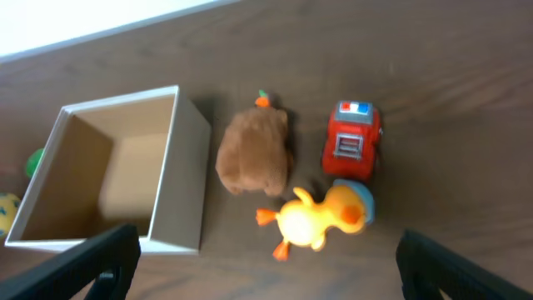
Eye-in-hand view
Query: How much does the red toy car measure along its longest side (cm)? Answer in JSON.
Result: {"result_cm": 8}
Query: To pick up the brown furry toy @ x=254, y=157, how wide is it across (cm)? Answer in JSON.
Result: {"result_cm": 7}
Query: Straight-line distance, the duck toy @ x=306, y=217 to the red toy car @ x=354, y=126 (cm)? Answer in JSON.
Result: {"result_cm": 11}
